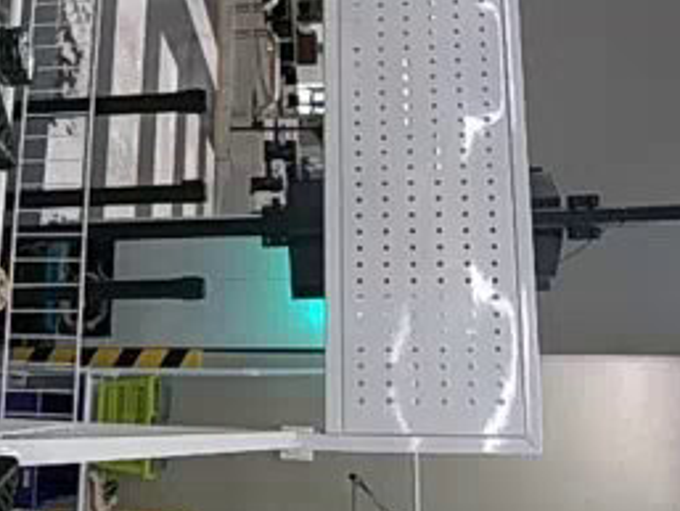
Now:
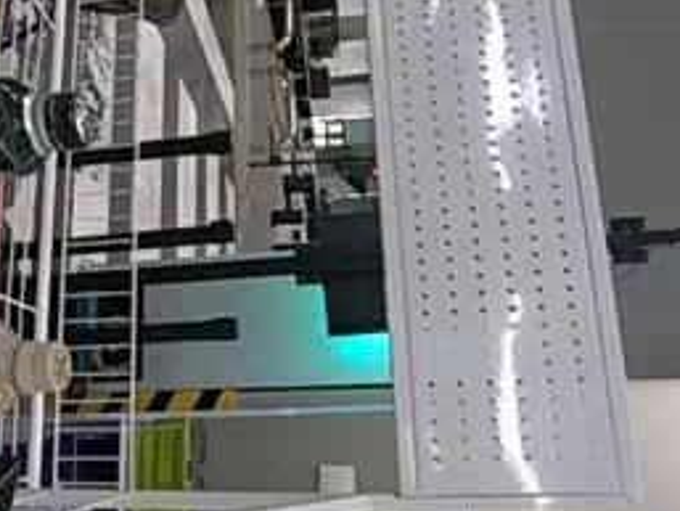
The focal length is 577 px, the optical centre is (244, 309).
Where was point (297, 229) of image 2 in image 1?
[276, 196]
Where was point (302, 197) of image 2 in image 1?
[283, 164]
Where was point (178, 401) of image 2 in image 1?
[145, 358]
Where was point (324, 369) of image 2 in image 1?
[290, 332]
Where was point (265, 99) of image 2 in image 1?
[251, 61]
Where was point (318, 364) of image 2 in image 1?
[284, 326]
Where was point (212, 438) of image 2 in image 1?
[177, 395]
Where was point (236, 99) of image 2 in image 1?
[220, 59]
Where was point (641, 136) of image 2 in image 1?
[611, 118]
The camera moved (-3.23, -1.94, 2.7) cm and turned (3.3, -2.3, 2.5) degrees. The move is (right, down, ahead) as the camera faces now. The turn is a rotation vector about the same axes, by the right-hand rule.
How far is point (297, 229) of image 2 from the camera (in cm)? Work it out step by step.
Match in image 1: (276, 196)
Lens distortion: small
With the camera's turn undone = (276, 196) rotated by (-3.3, 2.3, -2.5) degrees = (295, 228)
Parallax in x = 295 - 297 = -2 px, too small to triangulate
Depth: about 936.8 cm
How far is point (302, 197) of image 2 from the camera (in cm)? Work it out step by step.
Match in image 1: (283, 164)
Lens distortion: small
With the camera's turn undone = (283, 164) rotated by (-3.3, 2.3, -2.5) degrees = (300, 196)
Parallax in x = 300 - 302 = -2 px, too small to triangulate
Depth: about 924.1 cm
